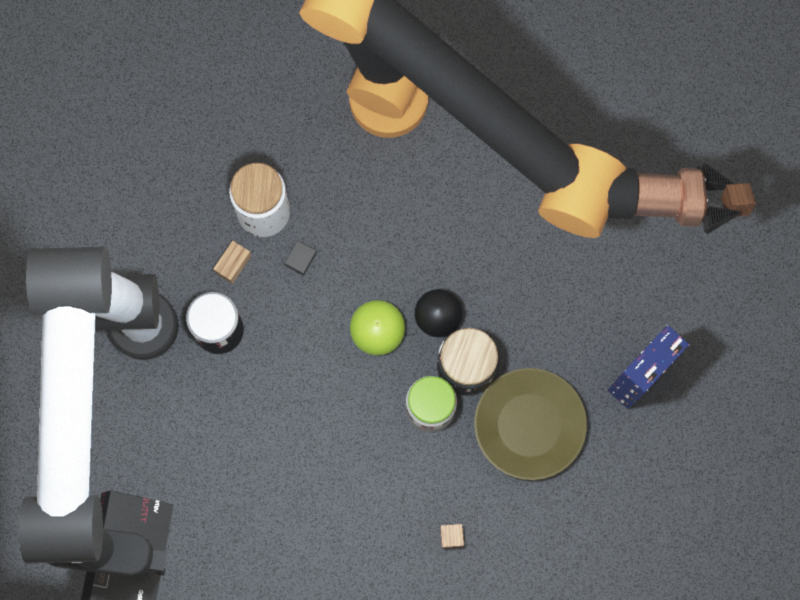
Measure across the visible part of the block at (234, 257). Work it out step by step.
Real size ~ 5.5 cm
Edges: (222, 277), (242, 247)
Apparent size = sqrt((242 - 222)**2 + (277 - 247)**2) = 36 px
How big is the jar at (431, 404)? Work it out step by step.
Real size ~ 8.0 cm
Edges: (431, 376), (431, 431)
Apparent size = 431 - 376 = 55 px
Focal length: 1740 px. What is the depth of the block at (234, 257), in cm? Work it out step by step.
Distance from the camera = focal length * real size / apparent size = 1740 * 5.5 / 36 = 265.8 cm
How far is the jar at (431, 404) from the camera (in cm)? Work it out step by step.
Distance from the camera = focal length * real size / apparent size = 1740 * 8.0 / 55 = 253.1 cm
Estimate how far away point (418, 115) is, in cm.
262.7
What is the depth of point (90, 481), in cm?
255.4
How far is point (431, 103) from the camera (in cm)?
266.7
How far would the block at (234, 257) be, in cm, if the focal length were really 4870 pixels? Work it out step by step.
Distance from the camera = focal length * real size / apparent size = 4870 * 5.5 / 36 = 744.0 cm
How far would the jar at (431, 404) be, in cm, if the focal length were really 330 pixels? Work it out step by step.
Distance from the camera = focal length * real size / apparent size = 330 * 8.0 / 55 = 48.0 cm
